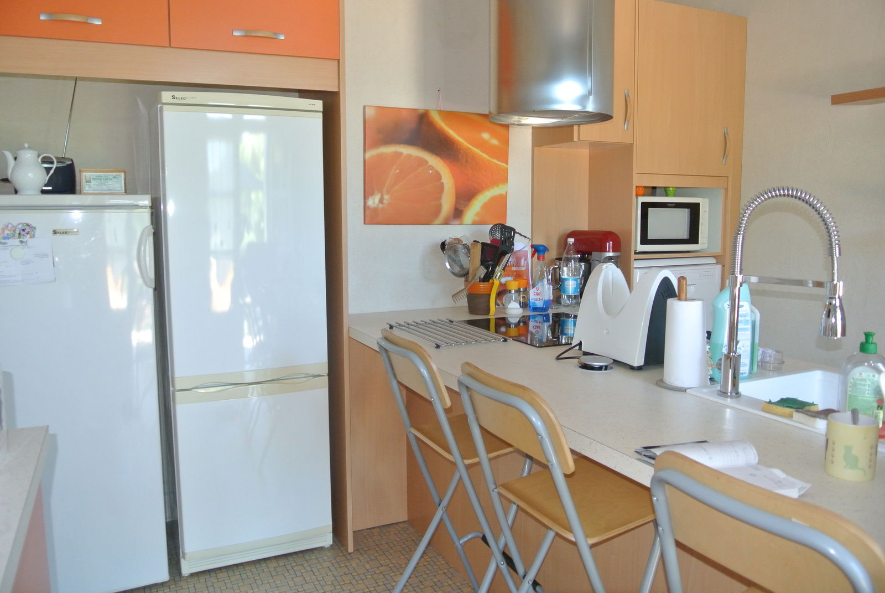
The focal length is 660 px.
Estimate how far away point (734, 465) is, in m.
1.078
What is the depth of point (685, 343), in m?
1.563
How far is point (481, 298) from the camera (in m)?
2.804
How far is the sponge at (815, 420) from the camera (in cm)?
131.2
